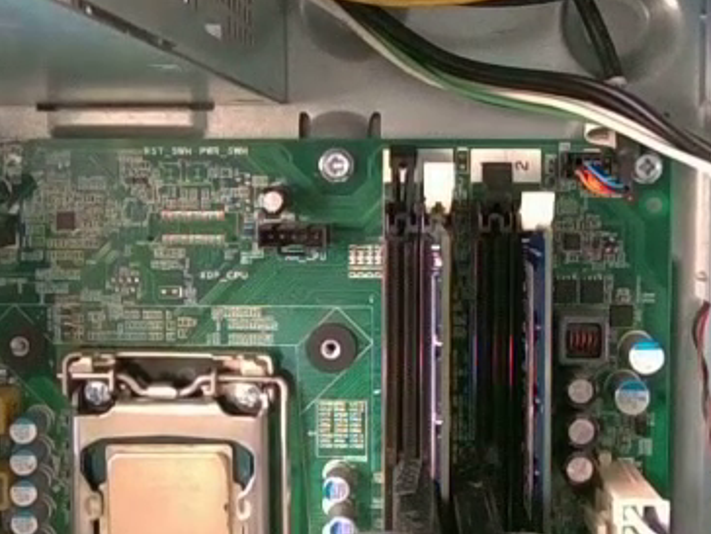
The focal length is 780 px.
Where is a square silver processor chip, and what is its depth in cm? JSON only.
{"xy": [168, 493], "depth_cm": 18.0}
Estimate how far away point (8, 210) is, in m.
0.18
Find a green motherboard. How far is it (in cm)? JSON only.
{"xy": [26, 333], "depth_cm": 18.5}
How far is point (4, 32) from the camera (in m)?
0.09
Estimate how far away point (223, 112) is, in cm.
18.9
